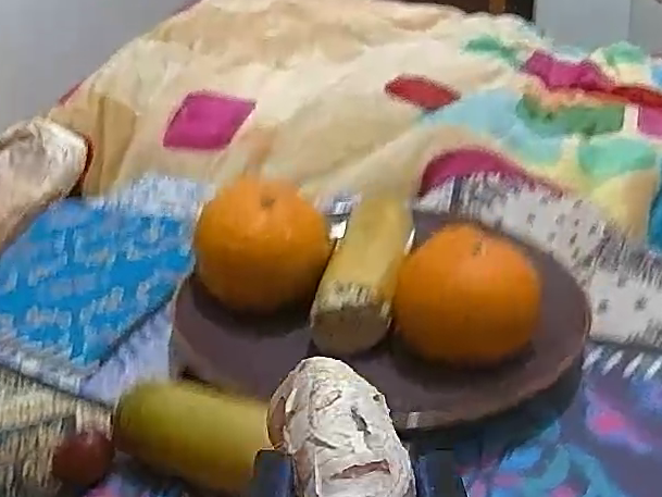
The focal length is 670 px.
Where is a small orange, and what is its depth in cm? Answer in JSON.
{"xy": [465, 303], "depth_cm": 26.1}
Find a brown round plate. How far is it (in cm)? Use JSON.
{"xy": [230, 352], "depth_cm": 28.8}
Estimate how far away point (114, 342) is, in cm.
31.4
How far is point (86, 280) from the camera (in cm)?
36.5
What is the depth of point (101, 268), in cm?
37.4
